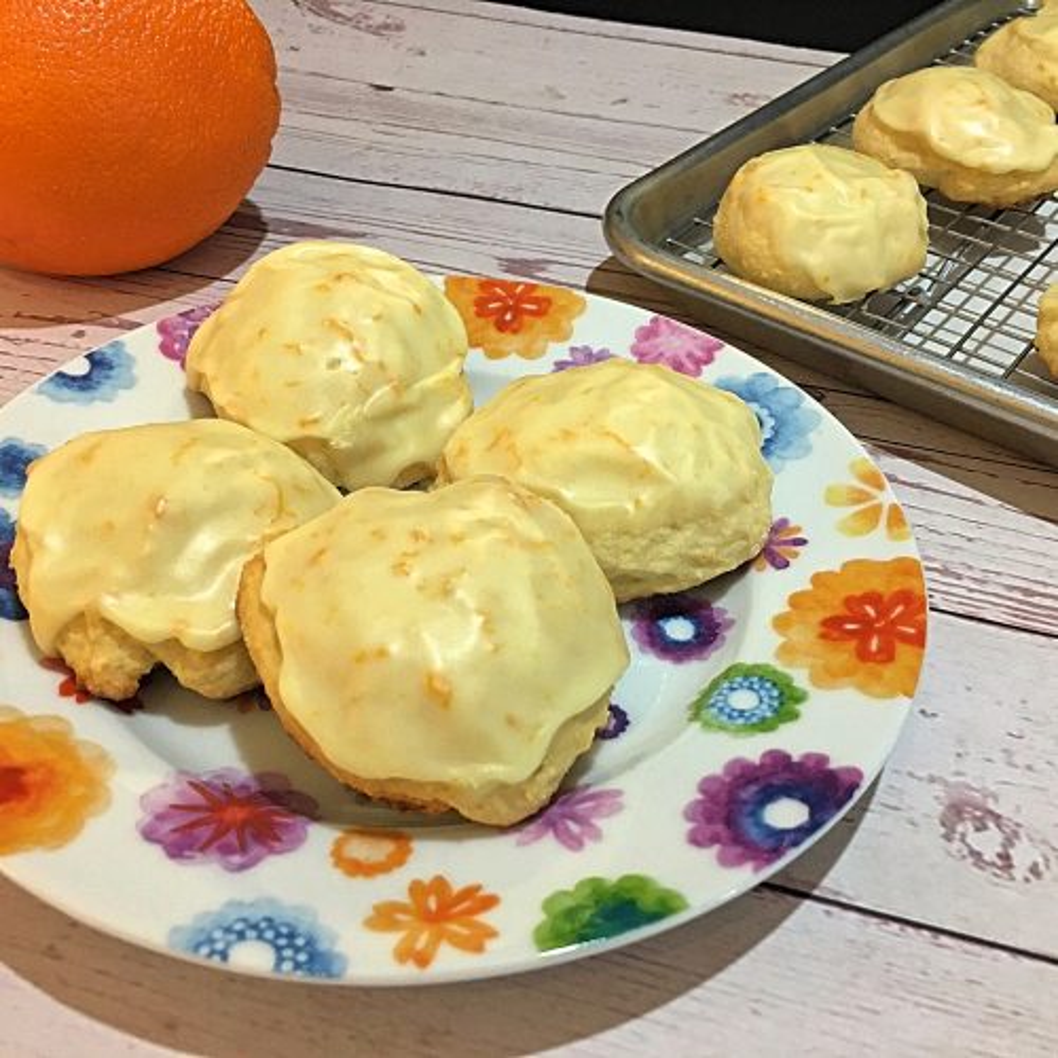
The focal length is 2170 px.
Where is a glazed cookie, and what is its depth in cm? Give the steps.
Position in the image: (439, 644)
Endpoints: (240, 589), (608, 690)
Size in the image = √((608 - 240)² + (690 - 589)²) = 382 px
Real size ≈ 6.8 cm
Depth = focal length × real size / size in the image = 2170 × 6.8 / 382 = 38.6 cm
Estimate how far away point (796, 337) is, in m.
0.521
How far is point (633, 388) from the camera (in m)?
0.448
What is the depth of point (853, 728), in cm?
39.7
